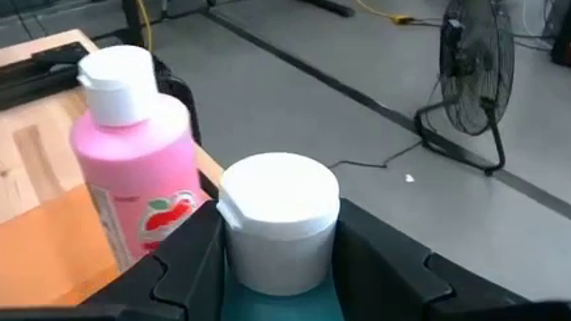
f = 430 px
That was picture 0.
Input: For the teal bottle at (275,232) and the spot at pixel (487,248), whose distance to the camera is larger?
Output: The spot at pixel (487,248)
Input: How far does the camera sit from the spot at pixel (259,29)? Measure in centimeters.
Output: 266 centimeters
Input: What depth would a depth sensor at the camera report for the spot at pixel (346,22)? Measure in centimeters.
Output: 273 centimeters
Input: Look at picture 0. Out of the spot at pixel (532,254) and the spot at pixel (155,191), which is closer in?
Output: The spot at pixel (155,191)
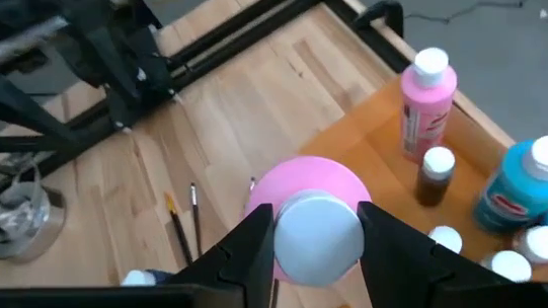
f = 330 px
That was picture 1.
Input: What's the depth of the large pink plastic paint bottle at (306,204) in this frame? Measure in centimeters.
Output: 9 centimeters
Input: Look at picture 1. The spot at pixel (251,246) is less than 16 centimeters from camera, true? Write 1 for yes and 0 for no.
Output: 1
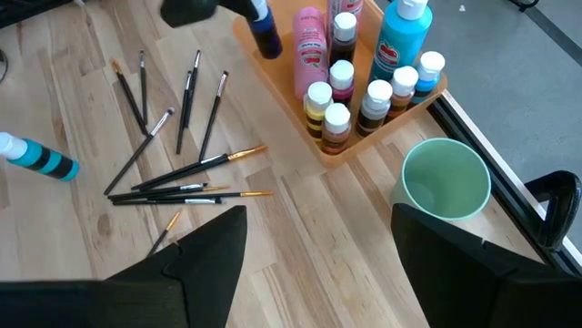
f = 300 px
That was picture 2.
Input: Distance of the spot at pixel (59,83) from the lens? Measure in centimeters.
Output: 48 centimeters
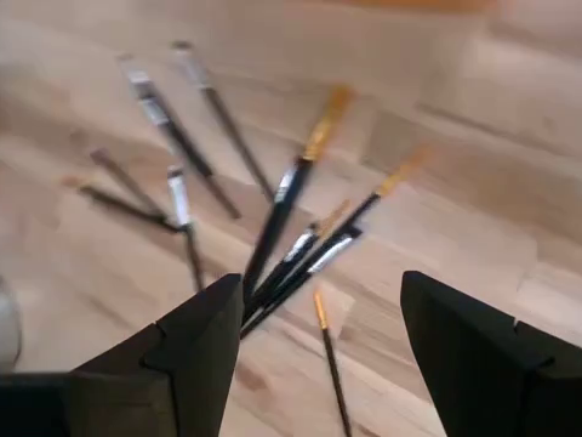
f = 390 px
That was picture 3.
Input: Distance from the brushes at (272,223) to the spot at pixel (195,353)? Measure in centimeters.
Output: 23 centimeters
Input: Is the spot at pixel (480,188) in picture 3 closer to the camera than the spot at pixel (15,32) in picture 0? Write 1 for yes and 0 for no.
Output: 1
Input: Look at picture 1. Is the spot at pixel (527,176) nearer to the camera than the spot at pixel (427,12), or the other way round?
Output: The spot at pixel (527,176)
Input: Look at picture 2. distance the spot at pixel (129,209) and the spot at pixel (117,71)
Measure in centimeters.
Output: 24 centimeters
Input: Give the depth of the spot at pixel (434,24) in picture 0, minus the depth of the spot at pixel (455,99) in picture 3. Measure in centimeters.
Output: 245 centimeters
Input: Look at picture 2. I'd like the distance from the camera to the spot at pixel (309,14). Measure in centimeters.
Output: 43 centimeters
